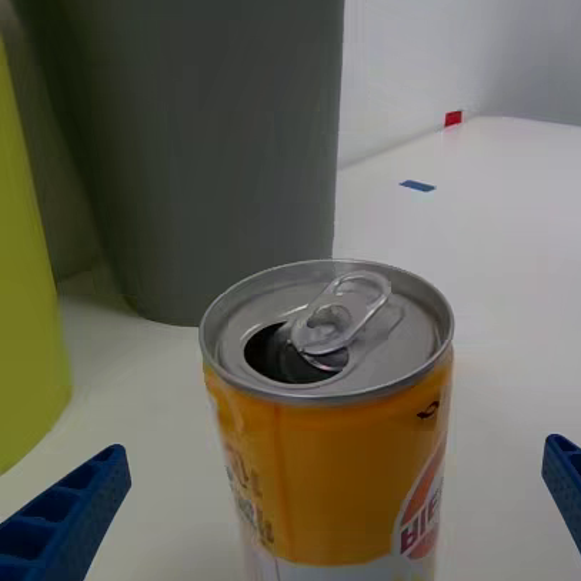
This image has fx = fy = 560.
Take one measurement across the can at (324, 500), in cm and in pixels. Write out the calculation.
True size ~ 4.6 cm
Edge pixels: (234, 500), (441, 500)
Size in the image = 441 - 234 = 207 px
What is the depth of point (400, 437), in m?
0.103
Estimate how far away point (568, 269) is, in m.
0.413
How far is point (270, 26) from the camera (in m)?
0.279
